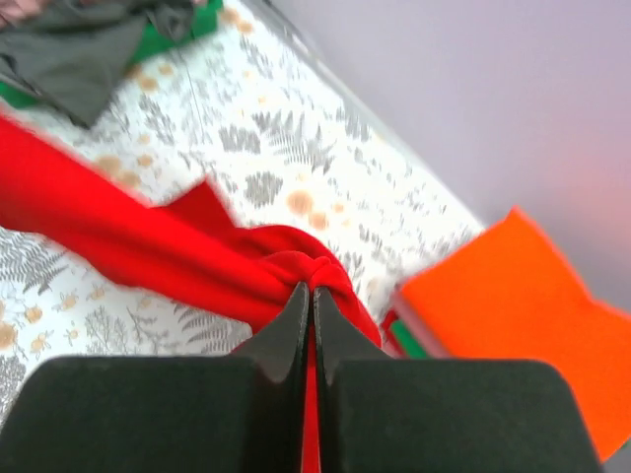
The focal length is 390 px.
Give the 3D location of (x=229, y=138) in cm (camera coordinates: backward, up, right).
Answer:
(-60.4, 16.0, -13.5)

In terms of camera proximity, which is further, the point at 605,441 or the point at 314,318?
the point at 605,441

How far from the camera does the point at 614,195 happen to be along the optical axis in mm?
433

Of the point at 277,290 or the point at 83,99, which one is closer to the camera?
the point at 277,290

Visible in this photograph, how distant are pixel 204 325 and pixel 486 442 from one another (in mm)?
509

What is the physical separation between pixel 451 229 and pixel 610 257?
0.202 meters

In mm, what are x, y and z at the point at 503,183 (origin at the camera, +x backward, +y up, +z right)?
(-544, 81, 265)

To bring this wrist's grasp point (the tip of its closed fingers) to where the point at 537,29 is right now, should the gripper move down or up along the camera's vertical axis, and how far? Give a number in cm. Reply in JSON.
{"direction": "up", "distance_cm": 23.8}

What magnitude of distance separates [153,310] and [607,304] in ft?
2.005

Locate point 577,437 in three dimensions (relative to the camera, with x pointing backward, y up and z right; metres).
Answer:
(-0.030, -0.015, 0.021)

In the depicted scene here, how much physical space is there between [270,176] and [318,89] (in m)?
0.190

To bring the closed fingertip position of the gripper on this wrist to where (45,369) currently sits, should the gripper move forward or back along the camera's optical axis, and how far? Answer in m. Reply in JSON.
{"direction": "back", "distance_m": 0.116}

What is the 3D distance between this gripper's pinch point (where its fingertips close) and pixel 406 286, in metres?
0.311

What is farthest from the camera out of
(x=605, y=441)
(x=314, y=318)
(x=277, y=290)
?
(x=605, y=441)

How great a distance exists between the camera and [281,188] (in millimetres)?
584

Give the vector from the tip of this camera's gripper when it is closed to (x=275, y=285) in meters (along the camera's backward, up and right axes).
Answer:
(-0.021, 0.000, -0.016)

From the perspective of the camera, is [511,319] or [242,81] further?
[242,81]

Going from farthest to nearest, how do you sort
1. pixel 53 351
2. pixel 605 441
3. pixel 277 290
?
pixel 53 351
pixel 605 441
pixel 277 290

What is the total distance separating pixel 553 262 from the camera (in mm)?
468

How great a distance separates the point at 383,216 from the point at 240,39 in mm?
403

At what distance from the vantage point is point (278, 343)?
0.285 ft

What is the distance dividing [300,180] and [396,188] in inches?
5.98

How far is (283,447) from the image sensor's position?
6.2 centimetres

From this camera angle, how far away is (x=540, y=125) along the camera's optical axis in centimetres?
45.2

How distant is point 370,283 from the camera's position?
0.549 metres

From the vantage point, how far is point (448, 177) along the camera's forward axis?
61.9 cm

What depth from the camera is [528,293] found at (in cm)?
44.8
